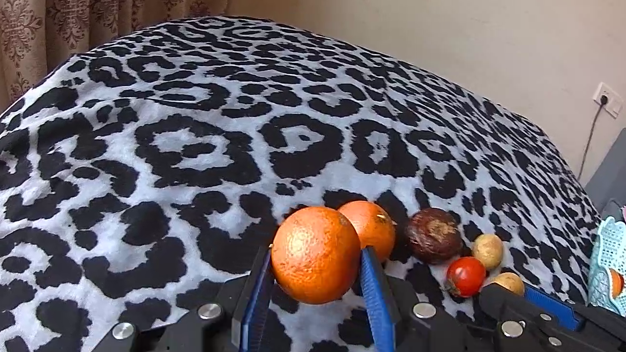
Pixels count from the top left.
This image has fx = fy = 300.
The large orange seen at x=315, y=246: how wide? No need to be exact.

about 3 cm

Which of the red tomato or the large orange seen at x=315, y=246 is the shorter distance from the camera?

the large orange

